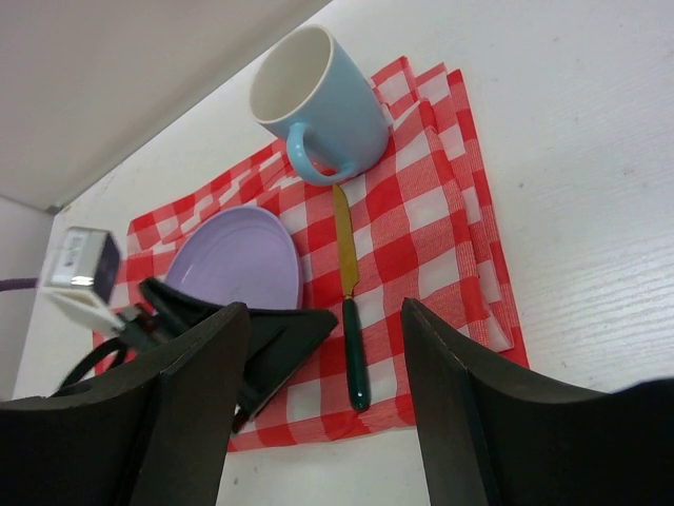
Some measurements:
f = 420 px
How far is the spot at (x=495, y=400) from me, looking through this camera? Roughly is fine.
6 centimetres
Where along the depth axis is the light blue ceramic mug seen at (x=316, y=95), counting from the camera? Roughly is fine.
27 centimetres
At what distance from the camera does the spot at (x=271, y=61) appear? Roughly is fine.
32 centimetres
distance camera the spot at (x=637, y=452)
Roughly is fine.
4 centimetres
